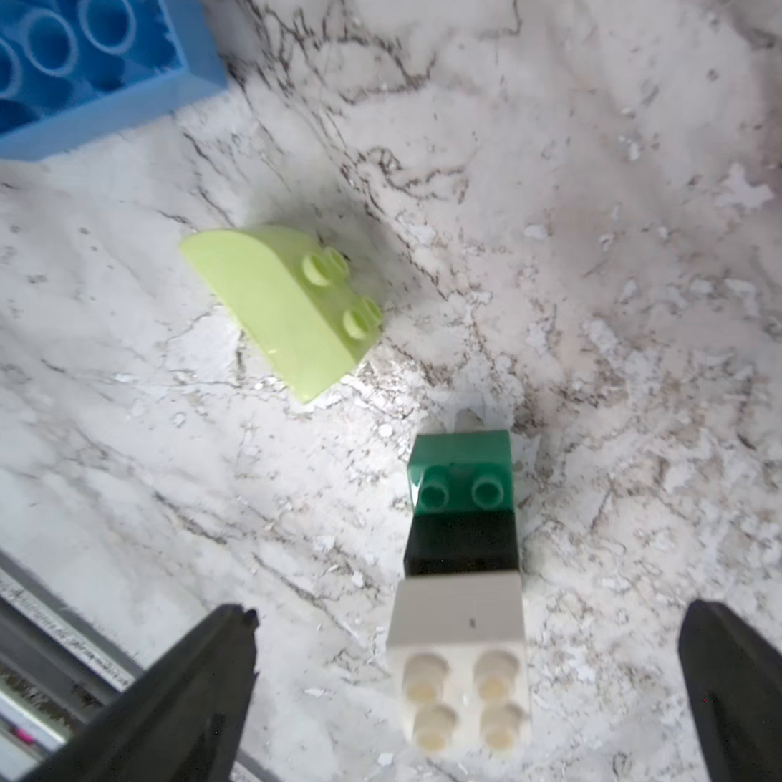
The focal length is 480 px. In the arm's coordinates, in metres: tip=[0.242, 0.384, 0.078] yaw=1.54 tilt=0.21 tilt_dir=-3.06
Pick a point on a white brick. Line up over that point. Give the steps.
White brick: pixel (462, 626)
Going straight down, the gripper lands at: (463, 503)
Offset right in the image ≈ 0.000 m
Offset up in the image ≈ -0.009 m
Image right, in the arm's axes = (cos(yaw), sin(yaw)) = (cos(1.54), sin(1.54)) = (0.031, 1.000)
Image up, in the arm's axes = (-sin(yaw), cos(yaw)) = (-1.000, 0.031)
Move = offset right · image right + offset up · image up = 0.000 · (0.031, 1.000) + (-0.009) · (-1.000, 0.031) = (0.009, 0.000) m
New position = tip + move = (0.242, 0.384) + (0.009, 0.000) = (0.251, 0.384) m
Distance to move = √(0.009² + 0.000²) = 0.009 m
Lined up to begin with (within 0.02 m)? 0.009 < 0.02, so yes
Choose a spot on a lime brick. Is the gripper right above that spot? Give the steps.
Lime brick: pixel (280, 307)
Going straight down, the gripper lands at: (463, 503)
Offset right in the image ≈ -0.046 m
Offset up in the image ≈ 0.055 m
Image right, in the arm's axes = (cos(yaw), sin(yaw)) = (cos(1.54), sin(1.54)) = (0.031, 1.000)
Image up, in the arm's axes = (-sin(yaw), cos(yaw)) = (-1.000, 0.031)
Move = offset right · image right + offset up · image up = -0.046 · (0.031, 1.000) + 0.055 · (-1.000, 0.031) = (-0.056, -0.044) m
New position = tip + move = (0.242, 0.384) + (-0.056, -0.044) = (0.186, 0.340) m
Distance to move = √((-0.056)² + (-0.044)²) = 0.071 m
Lined up (within 0.02 m)? 0.071 ≥ 0.02, so no
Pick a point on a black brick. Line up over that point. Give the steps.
Black brick: pixel (462, 551)
Going straight down, the gripper lands at: (463, 503)
Offset right in the image ≈ 0.000 m
Offset up in the image ≈ -0.007 m
Image right, in the arm's axes = (cos(yaw), sin(yaw)) = (cos(1.54), sin(1.54)) = (0.031, 1.000)
Image up, in the arm's axes = (-sin(yaw), cos(yaw)) = (-1.000, 0.031)
Move = offset right · image right + offset up · image up = 0.000 · (0.031, 1.000) + (-0.007) · (-1.000, 0.031) = (0.007, 0.000) m
New position = tip + move = (0.242, 0.384) + (0.007, 0.000) = (0.249, 0.384) m
Distance to move = √(0.007² + 0.000²) = 0.007 m
Lined up to begin with (within 0.02 m)? 0.007 < 0.02, so yes
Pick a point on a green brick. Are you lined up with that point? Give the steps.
Green brick: pixel (462, 467)
Going straight down, the gripper lands at: (463, 503)
Offset right in the image ≈ 0.000 m
Offset up in the image ≈ 0.009 m
Image right, in the arm's axes = (cos(yaw), sin(yaw)) = (cos(1.54), sin(1.54)) = (0.031, 1.000)
Image up, in the arm's axes = (-sin(yaw), cos(yaw)) = (-1.000, 0.031)
Move = offset right · image right + offset up · image up = 0.000 · (0.031, 1.000) + 0.009 · (-1.000, 0.031) = (-0.009, 0.000) m
New position = tip + move = (0.242, 0.384) + (-0.009, 0.000) = (0.233, 0.384) m
Distance to move = √((-0.009)² + 0.000²) = 0.009 m
Lined up (within 0.02 m)? 0.009 < 0.02, so yes
